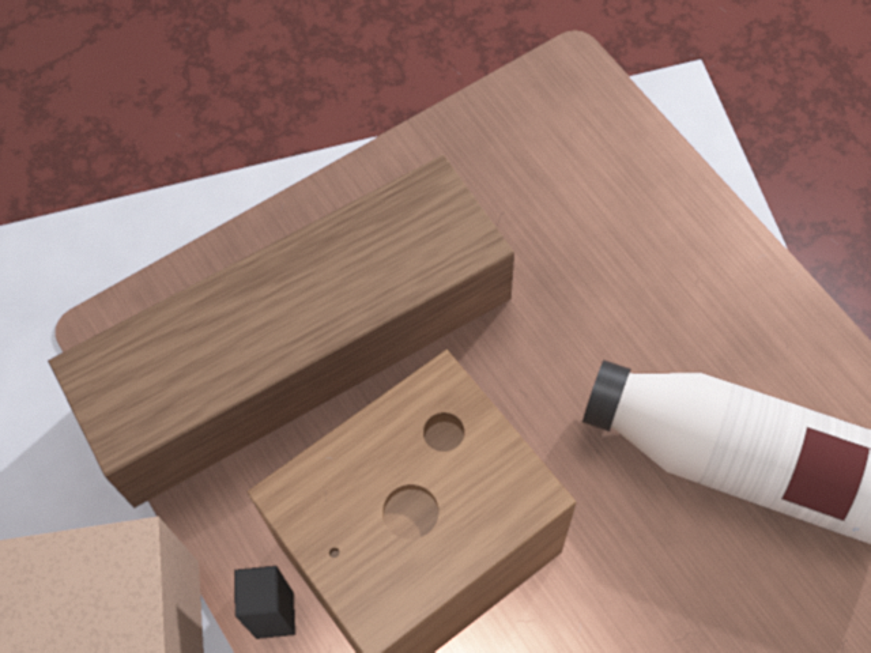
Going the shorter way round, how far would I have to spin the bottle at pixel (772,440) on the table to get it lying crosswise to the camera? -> around 21°
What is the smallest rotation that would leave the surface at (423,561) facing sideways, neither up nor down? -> around 90°
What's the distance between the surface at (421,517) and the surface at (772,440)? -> around 15 cm
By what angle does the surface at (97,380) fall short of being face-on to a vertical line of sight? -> around 0°
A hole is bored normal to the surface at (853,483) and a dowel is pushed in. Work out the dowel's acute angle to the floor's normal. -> around 25°
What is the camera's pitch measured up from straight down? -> around 25°
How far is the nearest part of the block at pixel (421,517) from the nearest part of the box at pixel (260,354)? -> around 4 cm
